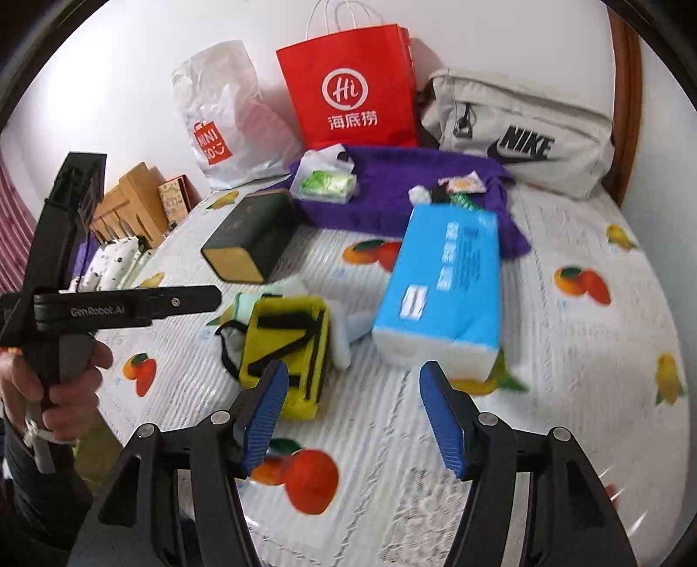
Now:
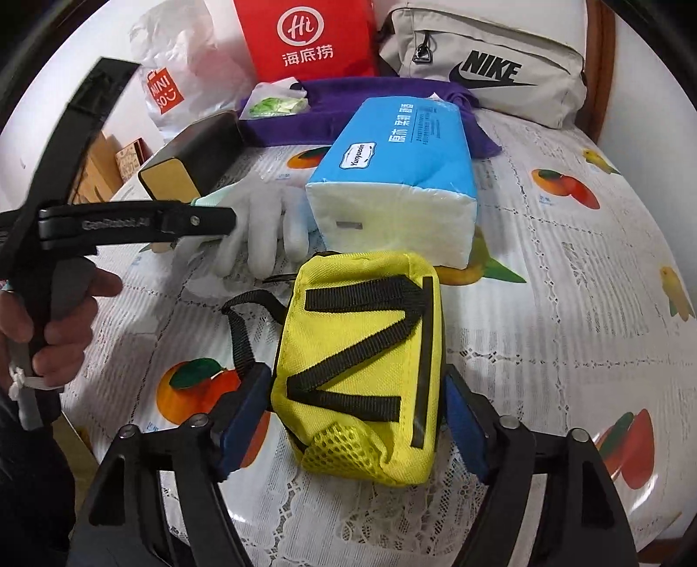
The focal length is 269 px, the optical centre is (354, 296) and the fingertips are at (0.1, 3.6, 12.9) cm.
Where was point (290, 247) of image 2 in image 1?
[345, 354]
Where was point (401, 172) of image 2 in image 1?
[446, 329]
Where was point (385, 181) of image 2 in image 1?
[433, 335]
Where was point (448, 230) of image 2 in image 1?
[475, 364]
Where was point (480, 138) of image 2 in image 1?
[513, 239]
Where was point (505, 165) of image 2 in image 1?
[532, 267]
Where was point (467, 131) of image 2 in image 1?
[501, 237]
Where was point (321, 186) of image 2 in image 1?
[384, 333]
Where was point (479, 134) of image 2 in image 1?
[512, 234]
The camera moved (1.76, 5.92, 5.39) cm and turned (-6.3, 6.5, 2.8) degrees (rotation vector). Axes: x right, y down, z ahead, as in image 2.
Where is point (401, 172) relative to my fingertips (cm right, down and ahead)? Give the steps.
In image 1: (446, 329)
Lens distortion: too large to triangulate
Depth by eye ~ 11.9 cm
Right of the camera ~ 2.3 cm
Down from the camera ~ -6.0 cm
Offset = (right, down, depth) - fingertips = (2.3, -6.0, 11.9) - (0.1, 3.6, 12.9) = (2.2, -9.6, -1.0) cm
Would the fingertips close on that exact spot? no
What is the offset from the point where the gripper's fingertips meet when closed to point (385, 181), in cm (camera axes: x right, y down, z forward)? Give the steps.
In image 1: (433, 335)
Lens distortion: too large to triangulate
Depth by eye ~ 11.8 cm
Right of the camera ~ 1.5 cm
Down from the camera ~ -5.4 cm
Offset = (right, down, depth) - fingertips = (1.5, -5.4, 11.8) - (0.1, 3.6, 12.9) = (1.4, -9.0, -1.1) cm
Would the fingertips close on that exact spot? no
